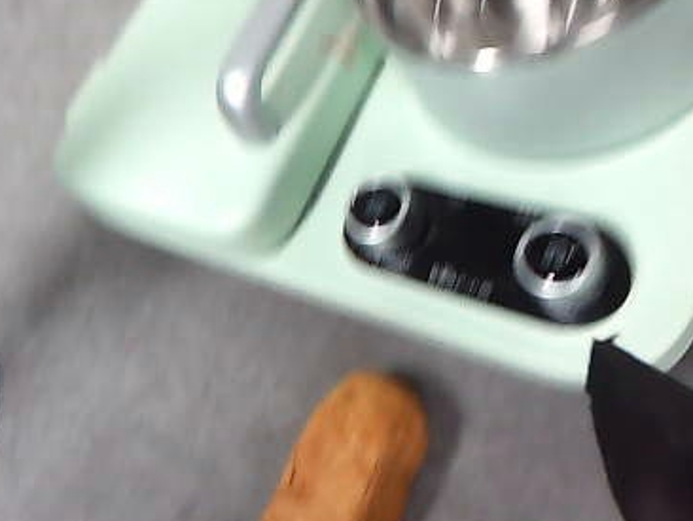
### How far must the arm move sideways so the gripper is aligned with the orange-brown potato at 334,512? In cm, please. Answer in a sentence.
The off-center distance of the orange-brown potato at 334,512 from the gripper centerline is 1.7 cm right.

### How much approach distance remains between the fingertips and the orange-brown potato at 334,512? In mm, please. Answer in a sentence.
The approach-axis offset between the TCP and the orange-brown potato at 334,512 is 180 mm.

